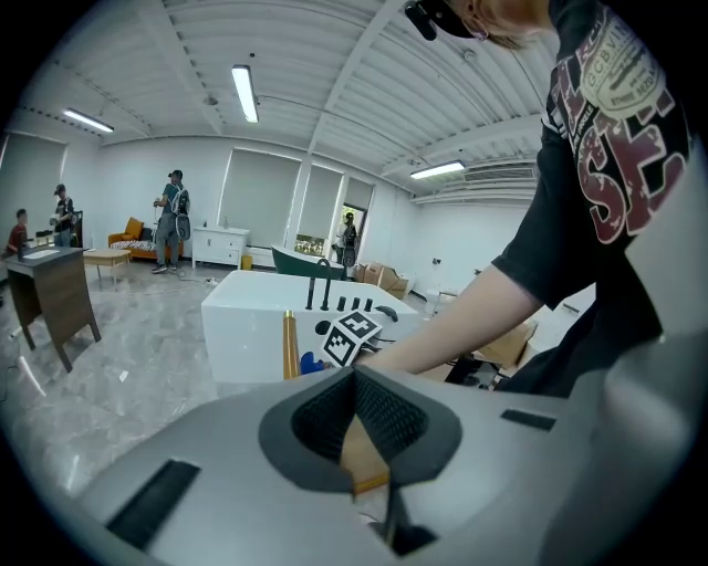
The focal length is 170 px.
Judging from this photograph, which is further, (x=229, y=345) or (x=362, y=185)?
(x=362, y=185)

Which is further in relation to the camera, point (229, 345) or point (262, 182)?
point (262, 182)

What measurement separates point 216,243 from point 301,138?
256.2 cm

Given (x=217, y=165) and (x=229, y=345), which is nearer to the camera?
(x=229, y=345)

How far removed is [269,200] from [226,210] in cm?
92.0

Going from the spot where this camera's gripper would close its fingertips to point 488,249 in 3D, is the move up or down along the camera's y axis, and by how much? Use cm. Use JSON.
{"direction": "up", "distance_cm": 74.7}

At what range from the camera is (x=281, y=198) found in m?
3.146

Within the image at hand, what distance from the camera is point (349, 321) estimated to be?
0.277m

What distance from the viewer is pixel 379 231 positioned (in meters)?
4.059

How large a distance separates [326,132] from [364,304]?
120.10 inches

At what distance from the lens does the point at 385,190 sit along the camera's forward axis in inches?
148.45

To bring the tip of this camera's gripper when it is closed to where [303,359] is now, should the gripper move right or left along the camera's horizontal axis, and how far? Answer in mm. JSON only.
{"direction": "left", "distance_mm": 124}

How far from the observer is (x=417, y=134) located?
1926 millimetres

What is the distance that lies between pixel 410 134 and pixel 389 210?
2056 millimetres

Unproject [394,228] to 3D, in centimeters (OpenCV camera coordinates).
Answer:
(107.7, -149.0, 416.3)

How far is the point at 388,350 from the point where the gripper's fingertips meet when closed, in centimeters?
14.8

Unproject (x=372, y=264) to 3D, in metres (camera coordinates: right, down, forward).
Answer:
(0.409, -0.438, 3.519)

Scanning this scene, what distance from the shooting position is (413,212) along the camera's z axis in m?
4.223

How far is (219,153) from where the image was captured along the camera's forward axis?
87.92 inches

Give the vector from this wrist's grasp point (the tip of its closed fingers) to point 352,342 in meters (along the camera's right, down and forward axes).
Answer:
(-0.009, 0.033, 0.137)

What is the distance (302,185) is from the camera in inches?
125.55

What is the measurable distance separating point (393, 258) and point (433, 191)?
79.10 inches

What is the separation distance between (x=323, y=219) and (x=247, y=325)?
3.352 m

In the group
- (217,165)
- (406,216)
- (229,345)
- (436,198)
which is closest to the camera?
(229,345)

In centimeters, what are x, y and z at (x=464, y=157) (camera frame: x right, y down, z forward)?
(183.2, -211.6, 205.7)

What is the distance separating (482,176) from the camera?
2.125 metres

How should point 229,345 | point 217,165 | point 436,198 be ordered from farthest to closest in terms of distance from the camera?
point 436,198, point 217,165, point 229,345
